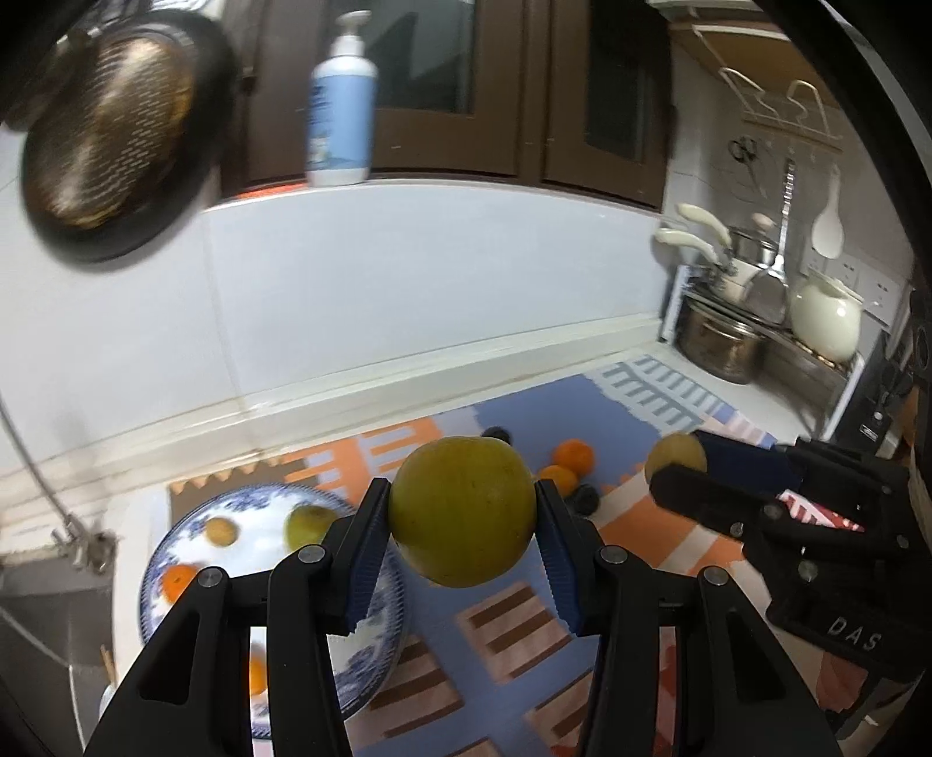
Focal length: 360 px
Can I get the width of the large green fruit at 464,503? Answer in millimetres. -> about 45 millimetres
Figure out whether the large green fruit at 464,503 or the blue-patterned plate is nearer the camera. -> the large green fruit
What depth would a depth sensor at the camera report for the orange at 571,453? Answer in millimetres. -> about 315 millimetres
